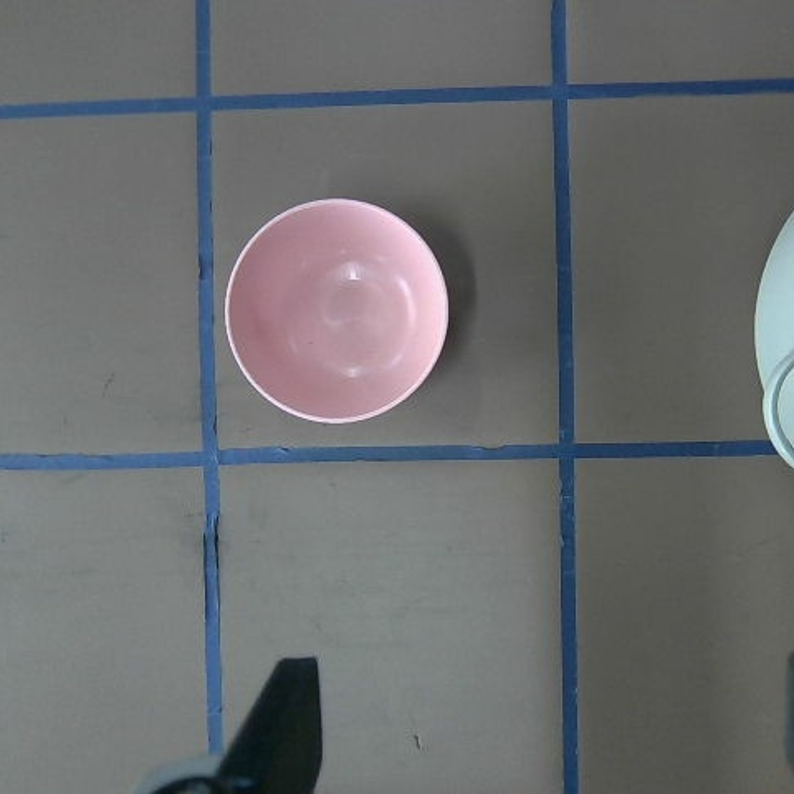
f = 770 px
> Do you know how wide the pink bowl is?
5.2 in
